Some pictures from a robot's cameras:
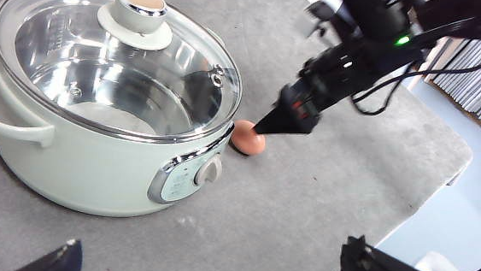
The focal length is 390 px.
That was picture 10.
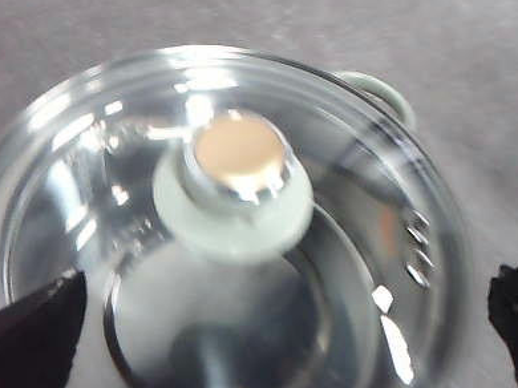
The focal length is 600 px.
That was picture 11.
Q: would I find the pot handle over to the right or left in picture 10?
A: Left
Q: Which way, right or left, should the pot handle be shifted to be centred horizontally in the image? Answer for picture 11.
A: Left
